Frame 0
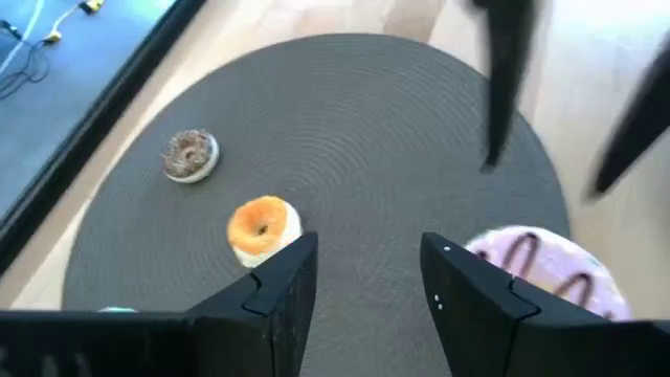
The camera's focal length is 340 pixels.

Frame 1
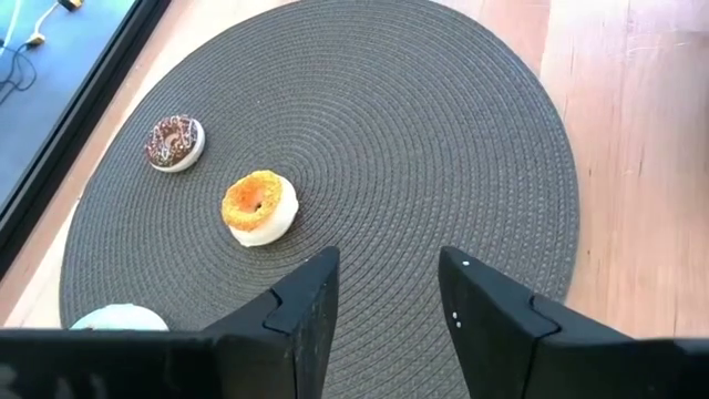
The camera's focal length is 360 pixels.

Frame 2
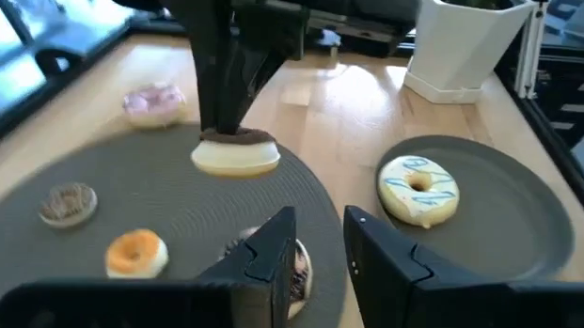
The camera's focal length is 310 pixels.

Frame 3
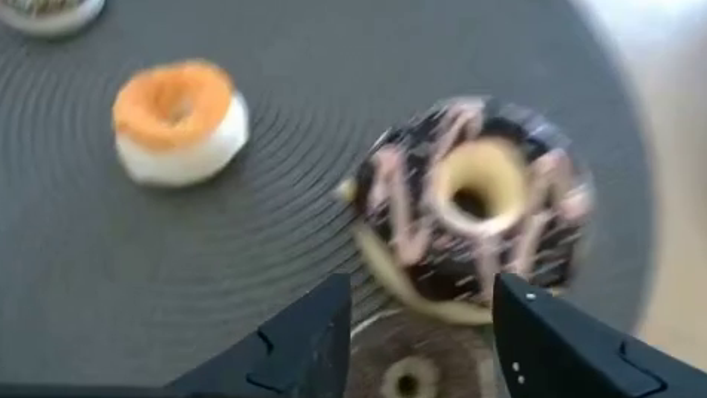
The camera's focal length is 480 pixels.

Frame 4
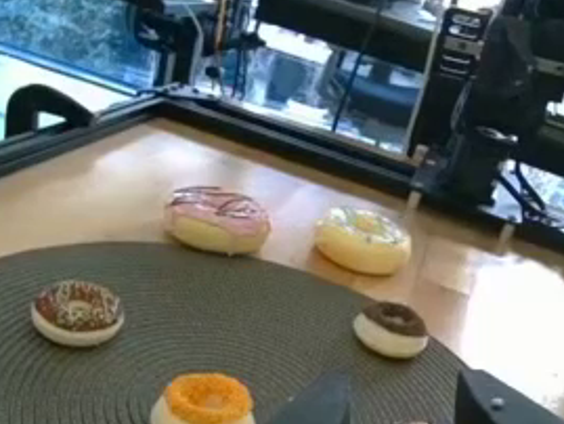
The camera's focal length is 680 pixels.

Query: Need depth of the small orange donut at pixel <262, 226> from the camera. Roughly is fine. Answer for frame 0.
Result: 9 in from the camera.
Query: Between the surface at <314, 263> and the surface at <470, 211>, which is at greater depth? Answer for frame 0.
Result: I'd go with the surface at <470, 211>.
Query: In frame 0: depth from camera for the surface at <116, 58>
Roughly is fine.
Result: Somewhere near 93 in.
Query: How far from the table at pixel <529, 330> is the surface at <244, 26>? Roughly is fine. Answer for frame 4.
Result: That's roughly 33 in.
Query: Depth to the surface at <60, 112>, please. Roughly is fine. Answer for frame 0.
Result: Maybe 88 in.
